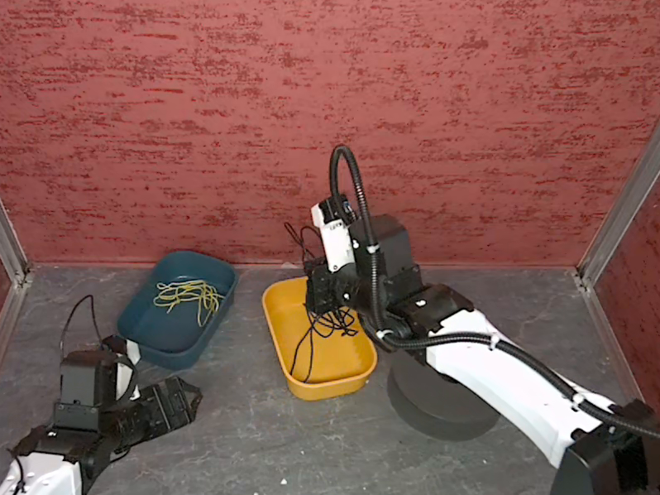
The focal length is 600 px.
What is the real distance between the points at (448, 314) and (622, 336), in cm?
73.5
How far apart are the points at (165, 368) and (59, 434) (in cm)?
43.9
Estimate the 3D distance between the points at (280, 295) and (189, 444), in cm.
32.2
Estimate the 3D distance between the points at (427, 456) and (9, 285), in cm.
91.5
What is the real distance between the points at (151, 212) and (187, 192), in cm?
8.9
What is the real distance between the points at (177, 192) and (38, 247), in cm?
34.7
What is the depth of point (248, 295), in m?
1.203
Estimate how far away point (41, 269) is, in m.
1.252
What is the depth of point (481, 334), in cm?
60.2
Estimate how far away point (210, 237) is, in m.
1.216
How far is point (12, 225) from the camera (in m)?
1.202
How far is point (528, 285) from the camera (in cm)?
122.5
